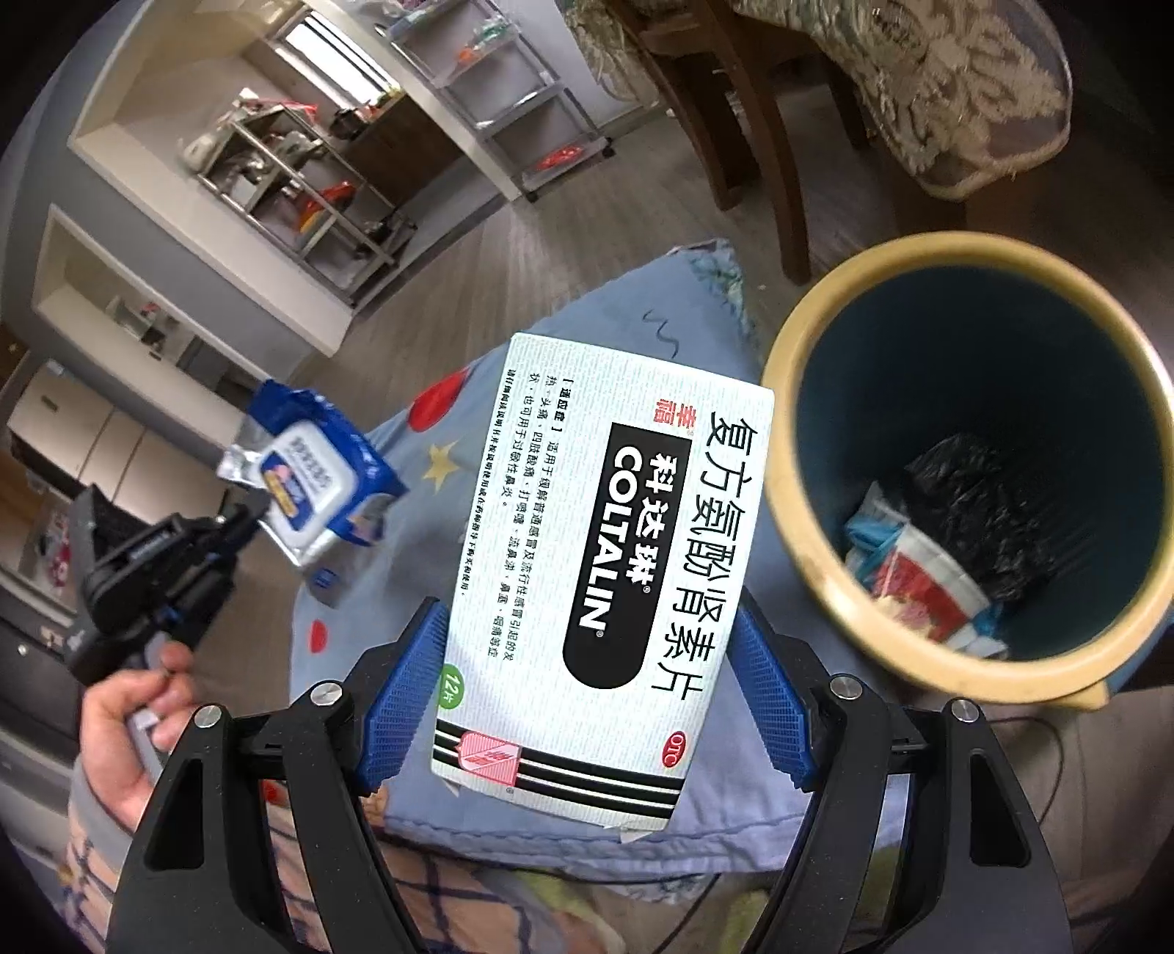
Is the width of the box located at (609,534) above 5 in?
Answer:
no
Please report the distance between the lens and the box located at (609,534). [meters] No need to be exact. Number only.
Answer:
0.11
